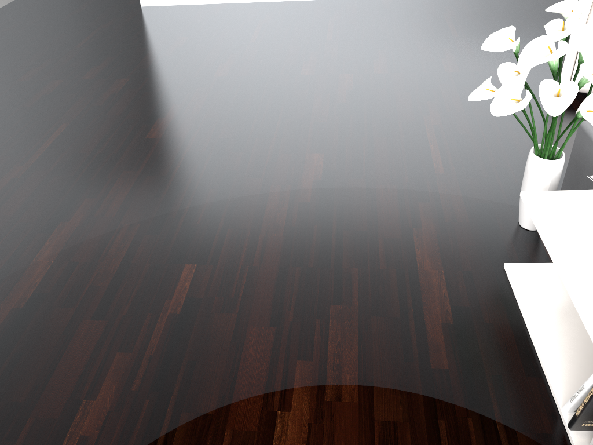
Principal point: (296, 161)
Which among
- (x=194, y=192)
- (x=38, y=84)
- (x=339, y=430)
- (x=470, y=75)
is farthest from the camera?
(x=38, y=84)

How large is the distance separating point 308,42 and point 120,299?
230cm

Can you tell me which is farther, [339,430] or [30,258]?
[30,258]

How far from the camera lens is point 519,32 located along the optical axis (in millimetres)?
3371

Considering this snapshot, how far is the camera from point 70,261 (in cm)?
185

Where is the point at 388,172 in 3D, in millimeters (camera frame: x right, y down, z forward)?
(391, 47, 2170)

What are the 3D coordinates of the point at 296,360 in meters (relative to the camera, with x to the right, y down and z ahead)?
(0.00, 0.57, 1.45)

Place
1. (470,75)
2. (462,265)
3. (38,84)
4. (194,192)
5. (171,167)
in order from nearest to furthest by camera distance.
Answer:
(462,265)
(194,192)
(171,167)
(470,75)
(38,84)

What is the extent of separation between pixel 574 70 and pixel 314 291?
1743 mm

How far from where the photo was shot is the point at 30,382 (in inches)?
56.9

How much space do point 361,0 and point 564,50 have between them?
9.84 feet

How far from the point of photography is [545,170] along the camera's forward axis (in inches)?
65.1

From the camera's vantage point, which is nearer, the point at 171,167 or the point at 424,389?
the point at 424,389

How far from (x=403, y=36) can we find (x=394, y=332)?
7.90ft

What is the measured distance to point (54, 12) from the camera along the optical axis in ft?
14.7

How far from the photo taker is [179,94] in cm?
294

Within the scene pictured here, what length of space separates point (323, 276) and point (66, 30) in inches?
131

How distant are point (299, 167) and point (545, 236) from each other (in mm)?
1115

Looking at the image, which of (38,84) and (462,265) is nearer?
(462,265)

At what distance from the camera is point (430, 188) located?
2.06 metres

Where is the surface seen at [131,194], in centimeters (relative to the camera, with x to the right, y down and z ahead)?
(-70, 14, 216)

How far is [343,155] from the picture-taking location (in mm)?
2299

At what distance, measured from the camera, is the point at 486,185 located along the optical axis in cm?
205
